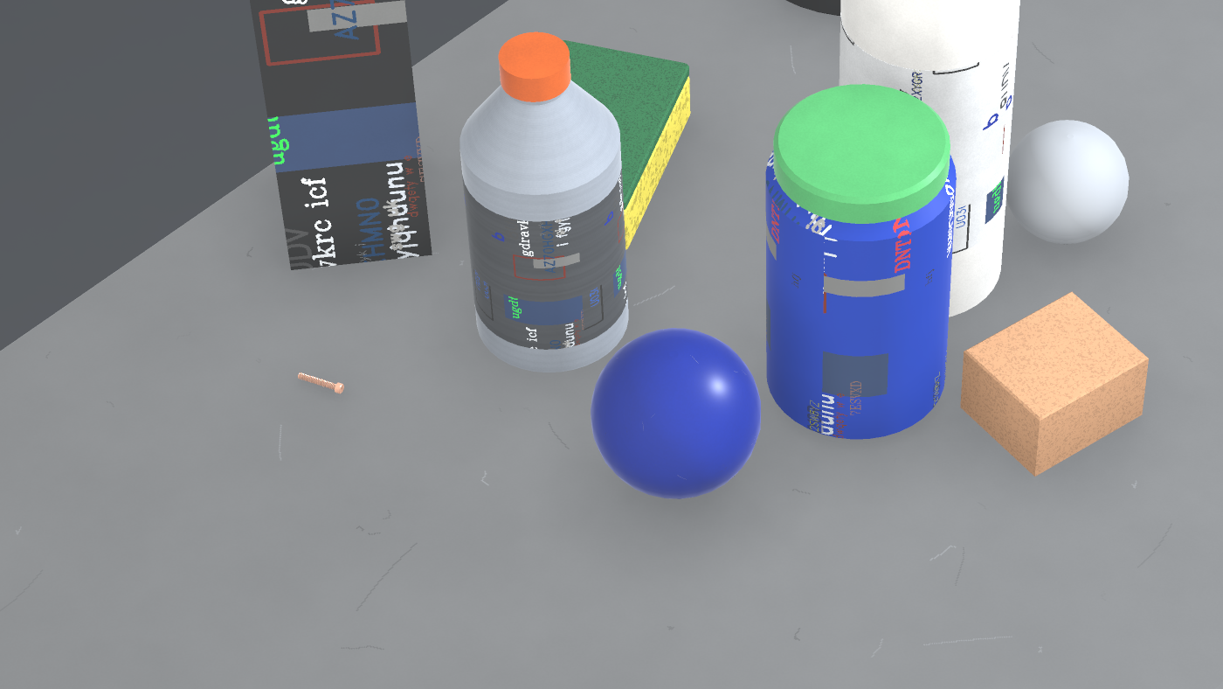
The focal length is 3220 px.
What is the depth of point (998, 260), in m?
1.463
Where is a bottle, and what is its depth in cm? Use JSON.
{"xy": [545, 213], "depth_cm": 137.4}
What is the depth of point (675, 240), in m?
1.501
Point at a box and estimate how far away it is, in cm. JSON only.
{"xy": [1053, 383], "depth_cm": 137.8}
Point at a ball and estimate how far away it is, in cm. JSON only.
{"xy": [675, 414], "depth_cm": 133.8}
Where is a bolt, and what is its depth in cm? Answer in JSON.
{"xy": [321, 382], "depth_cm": 144.1}
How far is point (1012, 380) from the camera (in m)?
1.380
